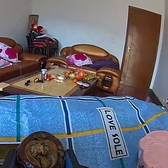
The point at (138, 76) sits 407 centimetres from the camera.
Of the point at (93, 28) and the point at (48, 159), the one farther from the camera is the point at (93, 28).
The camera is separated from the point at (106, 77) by 305 centimetres.
